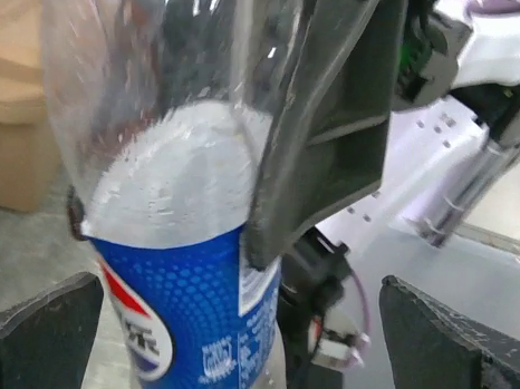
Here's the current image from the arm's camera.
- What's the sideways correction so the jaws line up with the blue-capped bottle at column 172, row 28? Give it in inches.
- 0.4 in to the left
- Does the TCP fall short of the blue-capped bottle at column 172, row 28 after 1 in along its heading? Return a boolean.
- false
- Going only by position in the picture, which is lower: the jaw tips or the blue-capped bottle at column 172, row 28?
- the jaw tips
